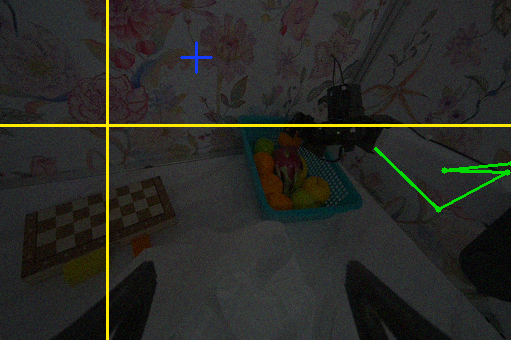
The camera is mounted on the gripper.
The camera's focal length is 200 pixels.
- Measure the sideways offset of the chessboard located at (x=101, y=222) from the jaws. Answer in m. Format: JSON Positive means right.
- {"right_m": -0.294}
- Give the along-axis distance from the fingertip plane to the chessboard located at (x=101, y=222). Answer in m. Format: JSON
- {"result_m": 0.240}
